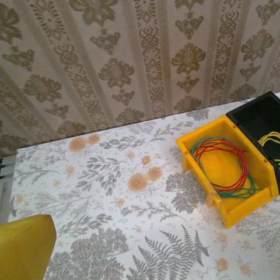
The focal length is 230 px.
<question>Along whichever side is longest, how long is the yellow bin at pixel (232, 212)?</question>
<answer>From one end to the other, the yellow bin at pixel (232, 212) is roughly 18.0 cm.</answer>
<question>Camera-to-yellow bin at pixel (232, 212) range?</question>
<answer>The yellow bin at pixel (232, 212) appears at a camera distance of 39.6 cm.</answer>
